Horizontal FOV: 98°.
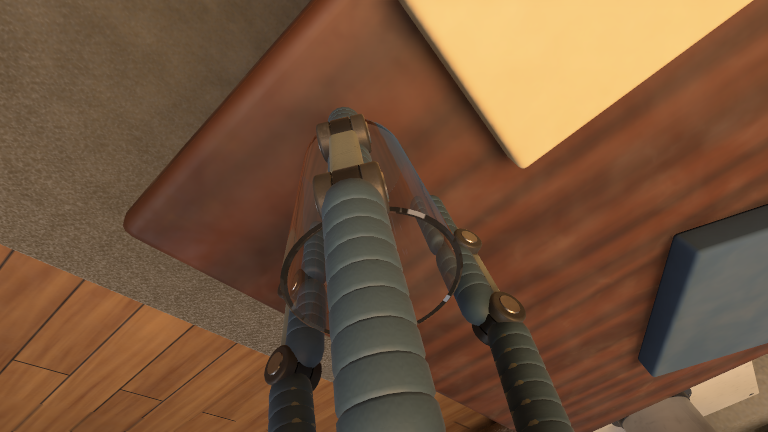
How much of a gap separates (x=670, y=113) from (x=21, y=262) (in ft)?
3.521

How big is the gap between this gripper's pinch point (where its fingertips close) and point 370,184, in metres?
0.094

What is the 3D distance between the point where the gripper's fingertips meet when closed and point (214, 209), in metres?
0.105

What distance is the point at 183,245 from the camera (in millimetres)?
226

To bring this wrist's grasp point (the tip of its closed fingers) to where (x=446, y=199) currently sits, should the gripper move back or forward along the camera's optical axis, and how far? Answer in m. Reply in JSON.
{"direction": "forward", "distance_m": 0.061}

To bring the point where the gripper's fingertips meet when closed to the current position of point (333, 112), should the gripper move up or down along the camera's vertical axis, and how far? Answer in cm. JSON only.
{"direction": "up", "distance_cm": 4.1}

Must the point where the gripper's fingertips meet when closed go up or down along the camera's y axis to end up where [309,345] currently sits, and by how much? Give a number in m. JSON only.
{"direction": "down", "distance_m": 0.058}

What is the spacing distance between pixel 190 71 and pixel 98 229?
1.270ft

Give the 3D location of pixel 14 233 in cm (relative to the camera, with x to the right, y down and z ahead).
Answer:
(-70.7, 3.3, 64.0)

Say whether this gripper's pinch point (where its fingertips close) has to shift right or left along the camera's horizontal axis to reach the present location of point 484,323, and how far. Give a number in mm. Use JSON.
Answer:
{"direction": "right", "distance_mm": 49}

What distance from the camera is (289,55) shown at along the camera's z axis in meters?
0.171

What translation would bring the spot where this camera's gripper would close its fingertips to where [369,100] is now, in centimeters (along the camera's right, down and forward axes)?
(0.2, -5.8, 1.3)

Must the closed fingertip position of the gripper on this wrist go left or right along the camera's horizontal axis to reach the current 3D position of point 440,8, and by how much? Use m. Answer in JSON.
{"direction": "right", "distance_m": 0.035}

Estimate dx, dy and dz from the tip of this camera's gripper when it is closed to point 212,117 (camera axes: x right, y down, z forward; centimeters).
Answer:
(-8.7, -4.9, 1.3)

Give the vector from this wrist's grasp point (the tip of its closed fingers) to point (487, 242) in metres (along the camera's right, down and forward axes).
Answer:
(0.092, 0.028, 0.091)

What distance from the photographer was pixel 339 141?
111 mm

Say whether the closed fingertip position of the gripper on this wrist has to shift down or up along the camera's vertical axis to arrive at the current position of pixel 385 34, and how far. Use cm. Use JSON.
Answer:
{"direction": "up", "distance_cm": 8.6}

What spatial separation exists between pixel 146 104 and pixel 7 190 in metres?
0.314

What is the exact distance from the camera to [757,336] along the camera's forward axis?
378 mm

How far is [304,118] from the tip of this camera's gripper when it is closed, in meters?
0.061
